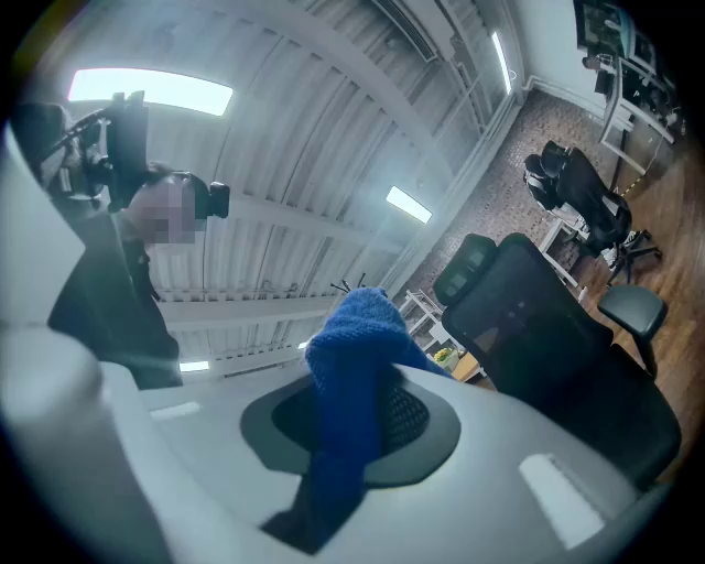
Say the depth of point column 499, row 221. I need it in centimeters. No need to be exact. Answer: Approx. 209 cm.
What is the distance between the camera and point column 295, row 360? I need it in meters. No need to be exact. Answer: Approx. 3.84 m.
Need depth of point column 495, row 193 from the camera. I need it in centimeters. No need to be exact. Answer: Approx. 209 cm.
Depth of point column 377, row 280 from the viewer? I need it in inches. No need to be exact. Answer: Approx. 139 in.
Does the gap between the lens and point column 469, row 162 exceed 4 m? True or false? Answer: False.
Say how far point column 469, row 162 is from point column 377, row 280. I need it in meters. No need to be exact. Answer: Approx. 2.80 m.
